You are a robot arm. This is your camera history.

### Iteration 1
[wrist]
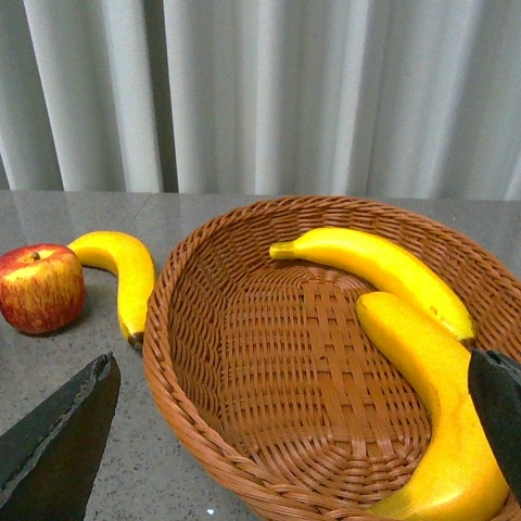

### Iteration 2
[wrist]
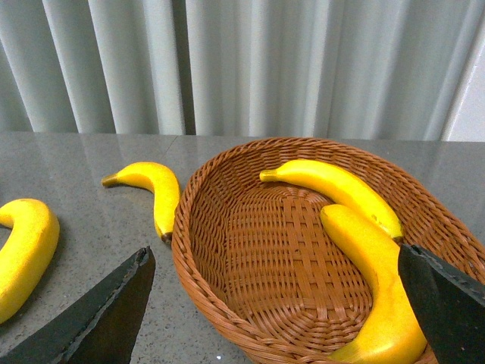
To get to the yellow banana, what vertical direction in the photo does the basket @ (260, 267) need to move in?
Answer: Up.
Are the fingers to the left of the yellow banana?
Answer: Yes.
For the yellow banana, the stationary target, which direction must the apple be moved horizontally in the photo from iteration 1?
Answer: Right.
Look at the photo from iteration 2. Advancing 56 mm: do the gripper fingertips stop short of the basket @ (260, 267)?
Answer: Yes.
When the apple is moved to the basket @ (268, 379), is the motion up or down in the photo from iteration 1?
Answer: Down.
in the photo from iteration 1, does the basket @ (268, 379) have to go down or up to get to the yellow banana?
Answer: Up.
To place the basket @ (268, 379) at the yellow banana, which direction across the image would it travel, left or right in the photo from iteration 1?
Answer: Right.
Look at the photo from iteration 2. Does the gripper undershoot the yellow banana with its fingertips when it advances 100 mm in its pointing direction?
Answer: Yes.
